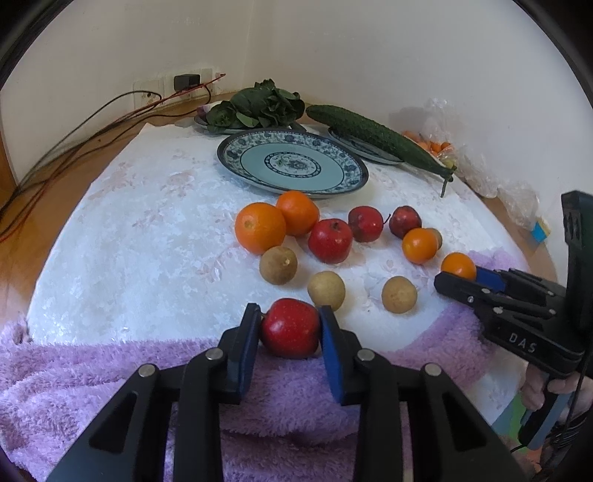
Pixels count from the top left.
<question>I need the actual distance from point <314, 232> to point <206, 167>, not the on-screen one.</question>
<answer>159 millimeters.</answer>
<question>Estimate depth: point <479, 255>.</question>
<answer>197 millimeters.</answer>
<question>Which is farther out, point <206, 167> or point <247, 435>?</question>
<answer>Point <206, 167>.</answer>
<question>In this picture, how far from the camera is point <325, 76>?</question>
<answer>516 millimeters.</answer>
